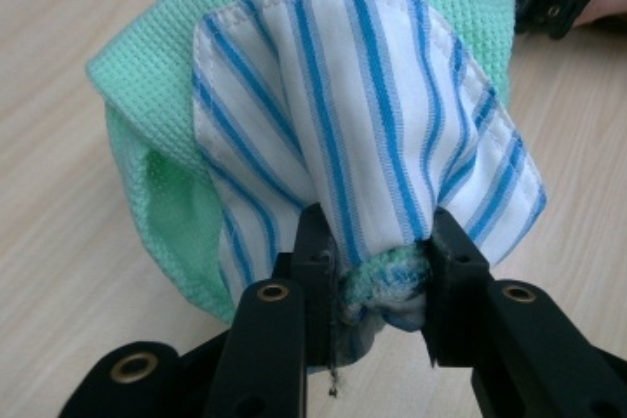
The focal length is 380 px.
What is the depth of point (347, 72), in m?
0.084
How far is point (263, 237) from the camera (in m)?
0.114
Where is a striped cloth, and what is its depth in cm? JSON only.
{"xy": [350, 117], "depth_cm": 8.4}
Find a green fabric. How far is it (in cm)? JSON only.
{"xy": [140, 67], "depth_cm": 9.8}
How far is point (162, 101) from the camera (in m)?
0.099
